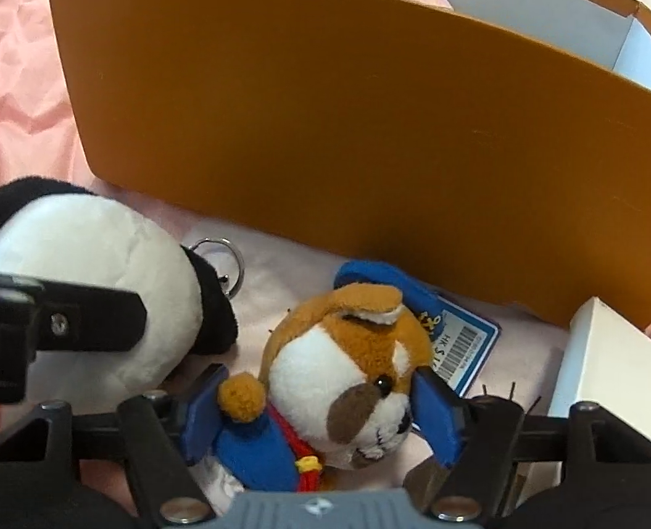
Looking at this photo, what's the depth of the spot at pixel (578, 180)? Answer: ~5 inches
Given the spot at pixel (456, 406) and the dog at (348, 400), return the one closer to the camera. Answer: the spot at pixel (456, 406)
